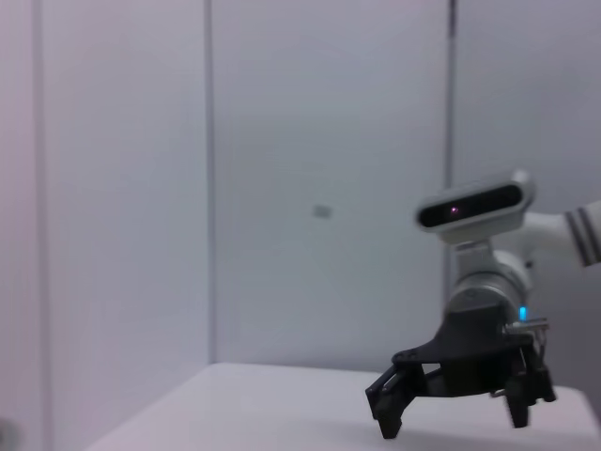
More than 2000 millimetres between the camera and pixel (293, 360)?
no
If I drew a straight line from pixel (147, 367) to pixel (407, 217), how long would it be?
~438 millimetres
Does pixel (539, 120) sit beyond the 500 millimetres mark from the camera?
yes
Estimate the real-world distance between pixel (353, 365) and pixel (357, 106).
~410 millimetres
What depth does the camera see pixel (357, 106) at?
~881 millimetres
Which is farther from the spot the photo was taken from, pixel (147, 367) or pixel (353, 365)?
pixel (353, 365)
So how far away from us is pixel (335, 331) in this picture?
~920 millimetres
